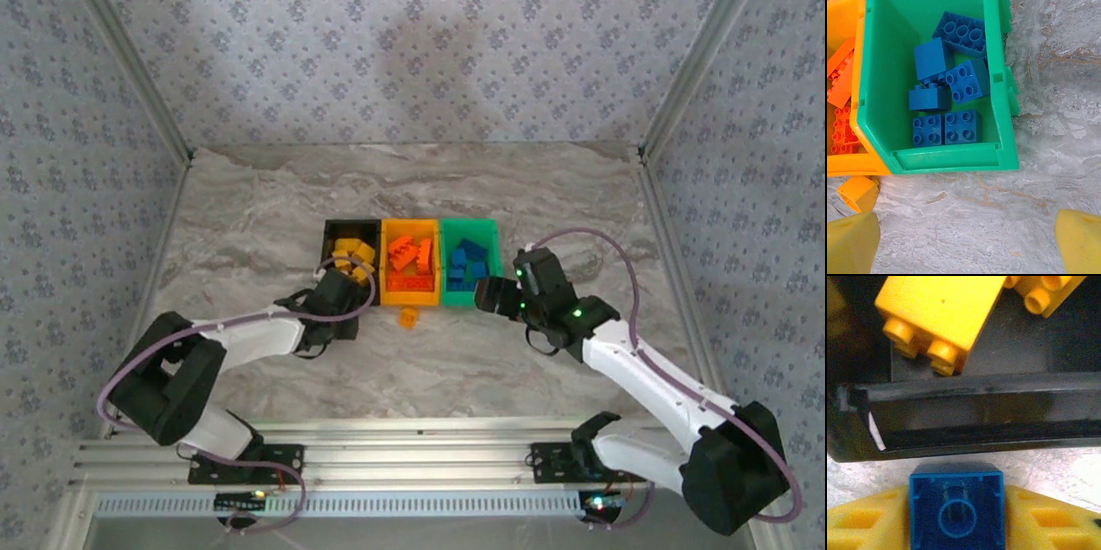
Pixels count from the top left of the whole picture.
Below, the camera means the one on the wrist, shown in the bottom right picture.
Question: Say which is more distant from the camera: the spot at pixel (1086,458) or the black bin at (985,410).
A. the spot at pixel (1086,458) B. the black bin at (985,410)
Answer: A

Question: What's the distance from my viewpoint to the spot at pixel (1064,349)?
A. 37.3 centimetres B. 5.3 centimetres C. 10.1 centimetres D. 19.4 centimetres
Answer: C

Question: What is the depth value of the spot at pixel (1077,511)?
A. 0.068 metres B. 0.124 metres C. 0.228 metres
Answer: A

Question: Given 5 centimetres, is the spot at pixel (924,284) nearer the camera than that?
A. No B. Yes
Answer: A

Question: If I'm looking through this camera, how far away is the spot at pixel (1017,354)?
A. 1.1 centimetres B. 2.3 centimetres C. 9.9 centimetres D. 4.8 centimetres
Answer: C

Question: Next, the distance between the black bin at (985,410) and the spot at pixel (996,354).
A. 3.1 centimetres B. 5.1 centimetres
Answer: B

